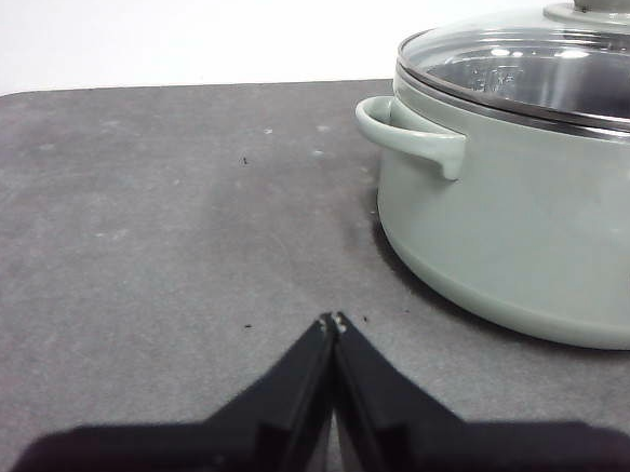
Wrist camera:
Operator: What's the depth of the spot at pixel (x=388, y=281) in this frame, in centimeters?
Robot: About 34 cm.
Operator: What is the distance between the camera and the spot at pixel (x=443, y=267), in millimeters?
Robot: That's 281 mm.
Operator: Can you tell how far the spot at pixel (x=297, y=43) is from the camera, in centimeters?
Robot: The spot at pixel (x=297, y=43) sits about 74 cm away.
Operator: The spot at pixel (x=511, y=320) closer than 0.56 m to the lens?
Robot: yep
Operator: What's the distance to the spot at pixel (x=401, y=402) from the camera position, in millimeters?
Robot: Roughly 84 mm from the viewpoint.
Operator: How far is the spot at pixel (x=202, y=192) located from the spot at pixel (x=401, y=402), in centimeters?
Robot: Approximately 39 cm.
